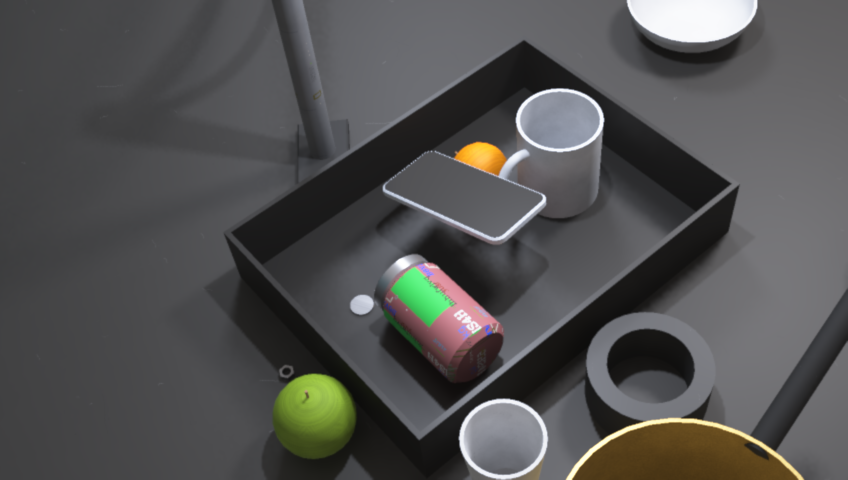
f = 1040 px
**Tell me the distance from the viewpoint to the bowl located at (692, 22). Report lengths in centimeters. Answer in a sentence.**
The depth of the bowl located at (692, 22) is 123.8 cm.

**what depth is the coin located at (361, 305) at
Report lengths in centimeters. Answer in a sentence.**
The camera is separated from the coin located at (361, 305) by 102.7 cm.

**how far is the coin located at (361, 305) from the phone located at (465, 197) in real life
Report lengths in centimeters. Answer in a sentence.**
The direct distance between the phone located at (465, 197) and the coin located at (361, 305) works out to 14.9 cm.

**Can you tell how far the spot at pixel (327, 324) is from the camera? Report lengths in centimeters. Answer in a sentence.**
The camera is separated from the spot at pixel (327, 324) by 101.9 cm.

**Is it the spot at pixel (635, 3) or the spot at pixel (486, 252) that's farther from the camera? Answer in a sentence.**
For the spot at pixel (635, 3) versus the spot at pixel (486, 252), the deeper object is the spot at pixel (635, 3).

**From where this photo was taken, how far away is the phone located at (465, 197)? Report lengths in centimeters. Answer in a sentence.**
By my estimate, the phone located at (465, 197) is 100.2 cm from the camera.

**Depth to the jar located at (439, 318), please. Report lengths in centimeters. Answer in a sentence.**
Relative to the camera, the jar located at (439, 318) sits at a depth of 93.1 cm.

